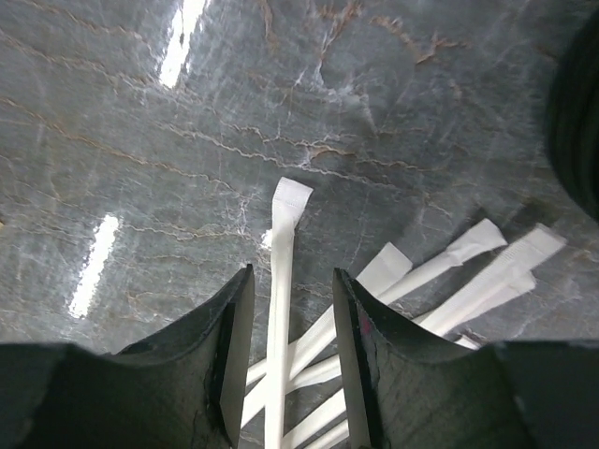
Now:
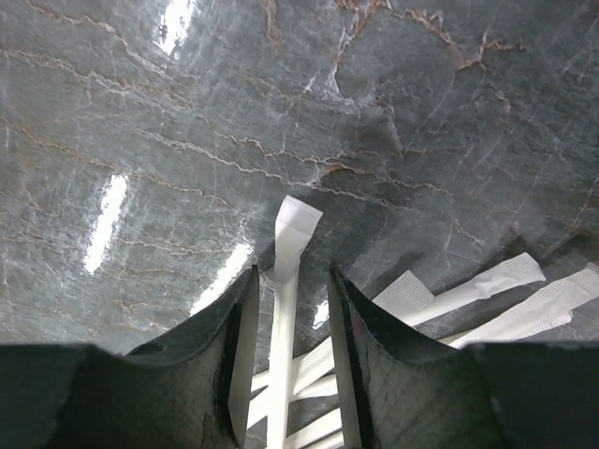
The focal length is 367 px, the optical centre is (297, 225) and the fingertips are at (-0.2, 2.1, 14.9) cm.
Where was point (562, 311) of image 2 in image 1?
[522, 272]
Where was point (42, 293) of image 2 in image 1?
[53, 287]
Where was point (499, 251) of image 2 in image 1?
[466, 222]
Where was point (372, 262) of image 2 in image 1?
[357, 238]
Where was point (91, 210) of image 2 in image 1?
[107, 199]
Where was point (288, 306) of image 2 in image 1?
[284, 287]
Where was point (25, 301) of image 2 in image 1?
[36, 297]
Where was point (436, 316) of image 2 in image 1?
[417, 287]
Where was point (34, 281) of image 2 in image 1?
[46, 274]
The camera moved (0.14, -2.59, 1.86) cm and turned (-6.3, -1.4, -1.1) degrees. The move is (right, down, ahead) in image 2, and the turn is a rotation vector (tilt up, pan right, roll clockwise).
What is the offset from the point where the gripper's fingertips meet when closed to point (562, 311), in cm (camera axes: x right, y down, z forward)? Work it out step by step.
Same point in image 1: (522, 272)
Lens distortion: small
With the camera's turn undone = (522, 272) rotated by (6.3, 1.4, 1.1) degrees = (532, 236)
Parallax in y = 236 - 311 = -75 px
Pixels from centre = 236 - 225 = 11 px
Depth = (focal length * move down - pixels from centre * move ahead) / parallax = (367 * (-2.59) - 11 * 1.86) / (-75) = (-950.53 - 20.46) / (-75) = -970.99 / (-75) = 12.9 cm
Right of the camera = (x - centre x) * depth / focal length = (562 - 297) * 12.9 / 367 = 9.3 cm
Down from the camera = (y - centre y) * depth / focal length = (311 - 225) * 12.9 / 367 = 3.0 cm
Offset = (right, down, depth) - fingertips = (9.3, 3.0, 12.9) - (-0.2, 2.1, 14.9) = (9.5, 0.9, -2.0) cm
Would the fingertips close on that exact spot? no
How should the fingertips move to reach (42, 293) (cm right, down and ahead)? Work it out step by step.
Same point in image 1: (53, 287)
Lens distortion: small
With the camera's turn undone = (53, 287) rotated by (6.3, 1.4, 1.1) degrees = (68, 241)
Parallax in y = 241 - 293 = -52 px
Pixels from centre = 241 - 225 = 16 px
Depth = (focal length * move down - pixels from centre * move ahead) / parallax = (367 * (-2.59) - 16 * 1.86) / (-52) = (-950.53 - 29.76) / (-52) = -980.29 / (-52) = 18.9 cm
Right of the camera ~ -13.3 cm
Down from the camera ~ 3.6 cm
Offset = (right, down, depth) - fingertips = (-13.3, 3.6, 18.9) - (-0.2, 2.1, 14.9) = (-13.1, 1.5, 4.0) cm
Would the fingertips close on that exact spot? no
